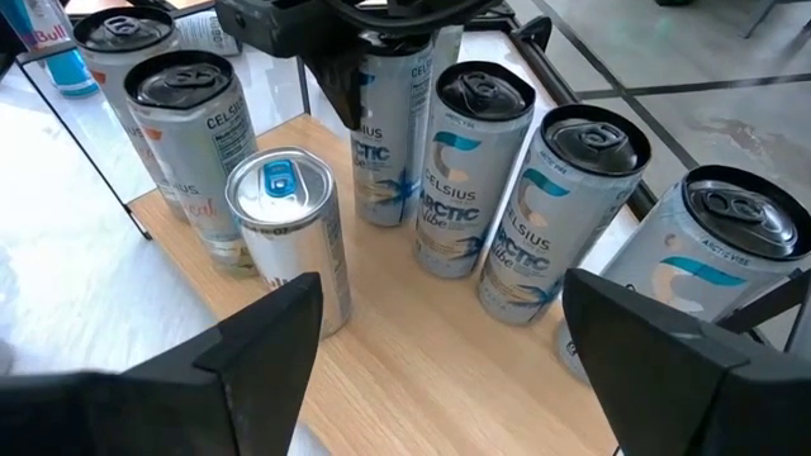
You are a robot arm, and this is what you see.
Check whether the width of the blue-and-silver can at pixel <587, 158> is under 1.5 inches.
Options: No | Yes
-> No
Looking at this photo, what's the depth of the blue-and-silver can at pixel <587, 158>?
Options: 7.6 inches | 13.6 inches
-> 7.6 inches
